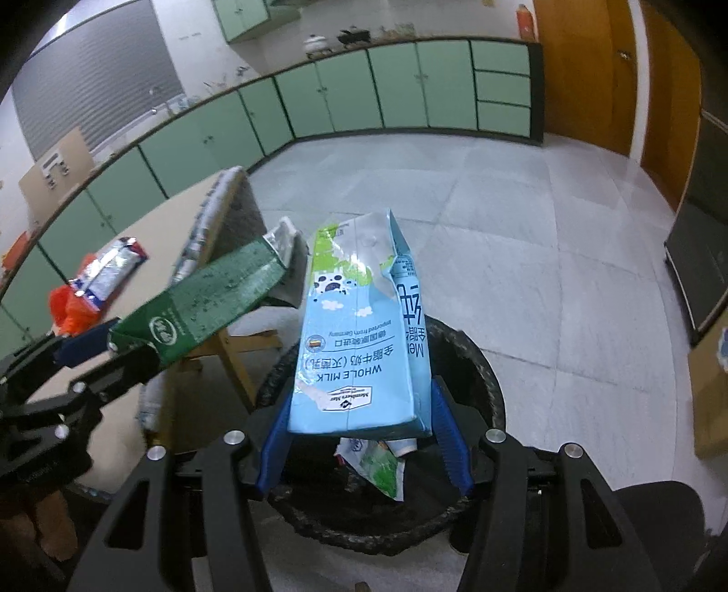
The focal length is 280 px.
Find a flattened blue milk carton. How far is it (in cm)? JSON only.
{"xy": [360, 328], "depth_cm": 11.3}
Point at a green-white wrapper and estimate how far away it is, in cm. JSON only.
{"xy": [380, 469], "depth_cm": 47.2}
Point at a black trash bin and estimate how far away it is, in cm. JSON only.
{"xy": [489, 383], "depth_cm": 32.9}
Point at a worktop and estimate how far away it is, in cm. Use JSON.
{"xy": [159, 232], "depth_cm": 36.6}
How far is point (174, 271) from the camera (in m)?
0.259
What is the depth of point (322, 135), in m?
2.160
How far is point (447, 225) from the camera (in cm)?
102.3
